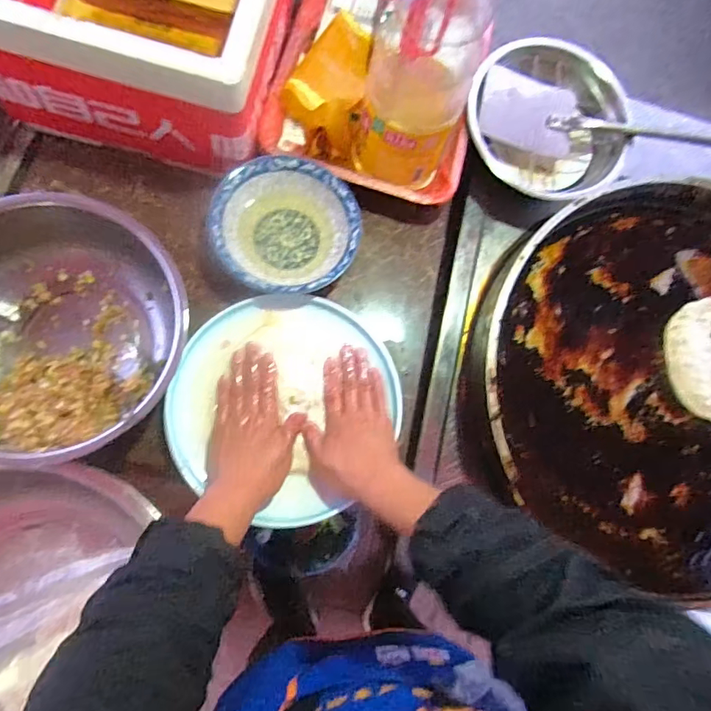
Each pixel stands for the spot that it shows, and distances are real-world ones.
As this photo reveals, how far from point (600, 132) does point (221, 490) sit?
70.4cm

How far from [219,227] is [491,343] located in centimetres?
34.5

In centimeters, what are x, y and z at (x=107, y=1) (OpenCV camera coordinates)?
(-32.1, -45.8, 62.5)

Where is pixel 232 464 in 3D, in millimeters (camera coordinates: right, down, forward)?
(-123, 109, 481)

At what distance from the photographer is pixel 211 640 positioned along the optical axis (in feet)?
1.132

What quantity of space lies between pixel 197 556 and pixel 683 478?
0.617 metres

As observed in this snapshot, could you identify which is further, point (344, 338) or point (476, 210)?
point (476, 210)

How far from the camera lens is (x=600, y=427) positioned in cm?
63.7

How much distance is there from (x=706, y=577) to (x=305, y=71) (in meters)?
0.835

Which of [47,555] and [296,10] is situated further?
[296,10]

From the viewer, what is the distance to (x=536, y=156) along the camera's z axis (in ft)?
2.196

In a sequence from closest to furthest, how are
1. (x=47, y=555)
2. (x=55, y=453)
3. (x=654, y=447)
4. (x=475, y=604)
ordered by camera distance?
(x=475, y=604) < (x=55, y=453) < (x=47, y=555) < (x=654, y=447)

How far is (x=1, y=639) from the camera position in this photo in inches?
17.58

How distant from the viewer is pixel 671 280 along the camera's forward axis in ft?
2.220

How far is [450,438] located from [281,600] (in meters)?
0.619

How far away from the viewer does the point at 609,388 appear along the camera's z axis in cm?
64.3

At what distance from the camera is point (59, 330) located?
55.6cm

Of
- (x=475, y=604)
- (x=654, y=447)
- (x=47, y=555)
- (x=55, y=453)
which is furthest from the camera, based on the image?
(x=654, y=447)

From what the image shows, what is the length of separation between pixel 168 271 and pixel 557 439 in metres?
0.506

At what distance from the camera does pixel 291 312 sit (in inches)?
22.32

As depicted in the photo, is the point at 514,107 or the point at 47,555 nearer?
the point at 47,555

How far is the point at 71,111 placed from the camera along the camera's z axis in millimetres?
551

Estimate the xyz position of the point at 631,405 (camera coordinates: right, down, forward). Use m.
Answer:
(0.369, 0.067, 0.646)
